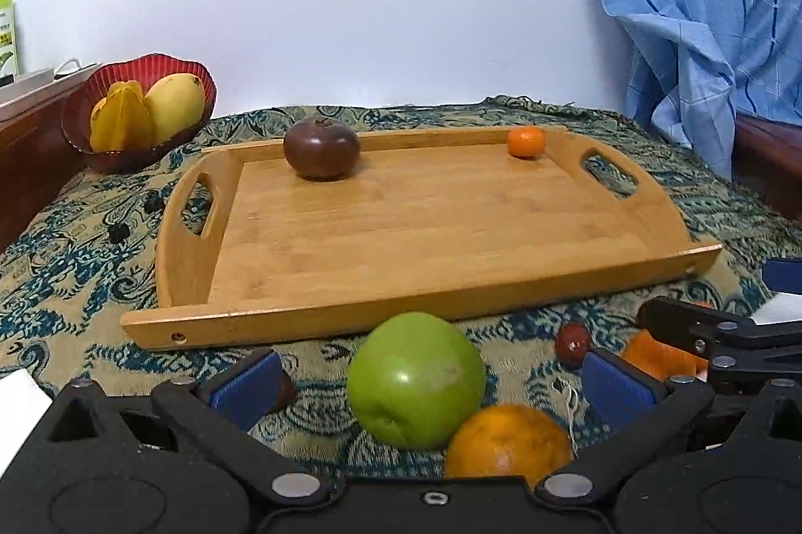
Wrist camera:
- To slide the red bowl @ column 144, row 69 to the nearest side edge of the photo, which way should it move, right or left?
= left
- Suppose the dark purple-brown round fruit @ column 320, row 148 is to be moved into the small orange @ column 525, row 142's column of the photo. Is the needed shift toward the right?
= yes
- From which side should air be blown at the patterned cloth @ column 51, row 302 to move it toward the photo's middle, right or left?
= left
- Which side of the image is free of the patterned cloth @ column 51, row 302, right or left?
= right
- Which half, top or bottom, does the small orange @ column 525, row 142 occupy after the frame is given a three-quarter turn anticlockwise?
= bottom
